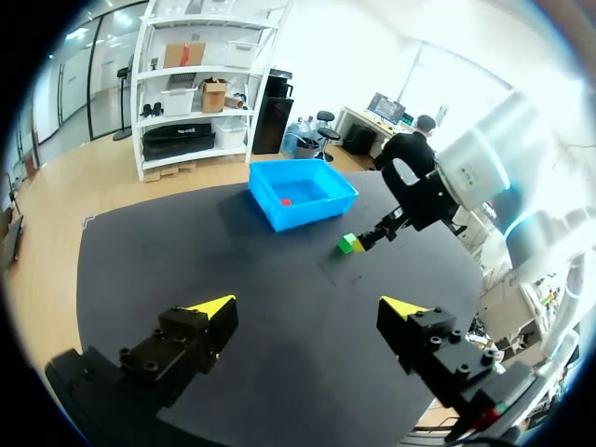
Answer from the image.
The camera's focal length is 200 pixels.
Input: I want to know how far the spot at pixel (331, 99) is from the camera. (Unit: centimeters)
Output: 227.9 centimeters.
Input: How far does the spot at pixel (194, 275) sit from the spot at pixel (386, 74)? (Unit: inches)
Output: Just about 143.1 inches.
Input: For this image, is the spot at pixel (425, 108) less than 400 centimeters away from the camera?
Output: Yes
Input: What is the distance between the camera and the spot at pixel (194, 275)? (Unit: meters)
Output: Close to 0.282 meters.
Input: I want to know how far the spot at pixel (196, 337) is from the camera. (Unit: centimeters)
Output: I'd estimate 6.1 centimeters.
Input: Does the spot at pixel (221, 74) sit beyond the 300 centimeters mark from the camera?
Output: No
